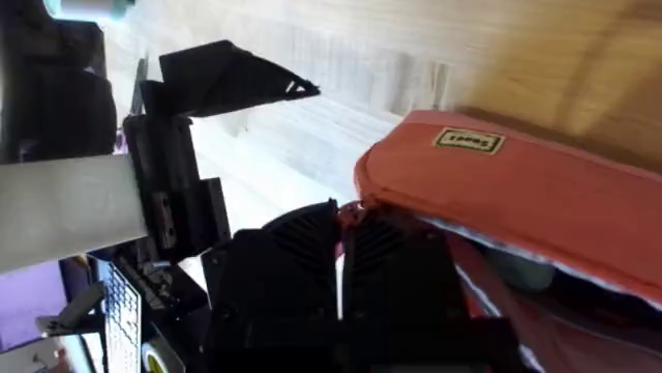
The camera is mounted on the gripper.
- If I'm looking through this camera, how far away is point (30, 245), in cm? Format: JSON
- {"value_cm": 20.0}
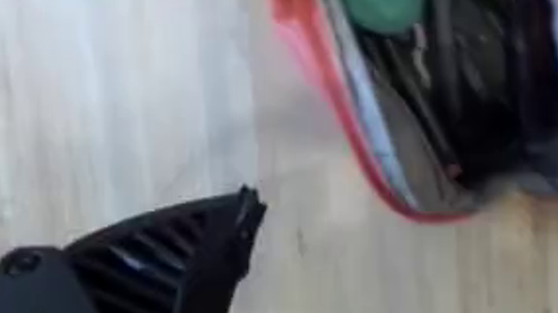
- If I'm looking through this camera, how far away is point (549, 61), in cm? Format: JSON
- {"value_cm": 28.4}
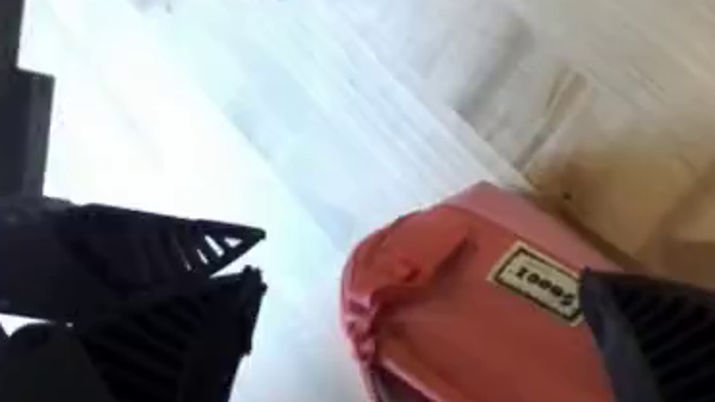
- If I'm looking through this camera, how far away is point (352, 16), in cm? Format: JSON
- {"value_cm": 33.8}
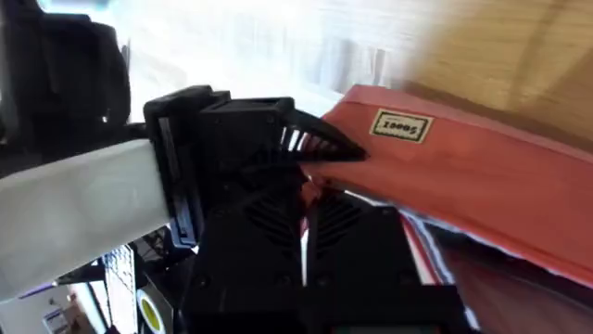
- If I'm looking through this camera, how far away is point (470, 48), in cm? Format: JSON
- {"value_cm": 23.5}
